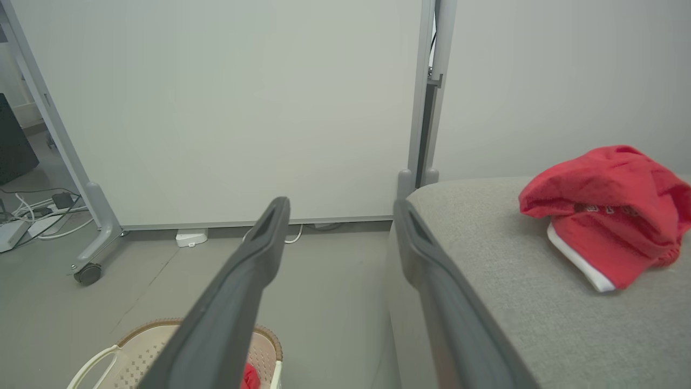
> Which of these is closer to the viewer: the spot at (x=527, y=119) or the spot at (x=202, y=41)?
the spot at (x=202, y=41)
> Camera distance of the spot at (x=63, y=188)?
1283 mm
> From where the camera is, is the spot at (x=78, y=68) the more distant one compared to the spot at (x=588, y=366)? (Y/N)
Y
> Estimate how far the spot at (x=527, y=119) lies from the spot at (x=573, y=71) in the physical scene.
151 mm
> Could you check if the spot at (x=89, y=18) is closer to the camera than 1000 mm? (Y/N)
Y
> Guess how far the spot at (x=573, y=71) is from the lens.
646 mm
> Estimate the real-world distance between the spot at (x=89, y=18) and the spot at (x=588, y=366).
1020 mm
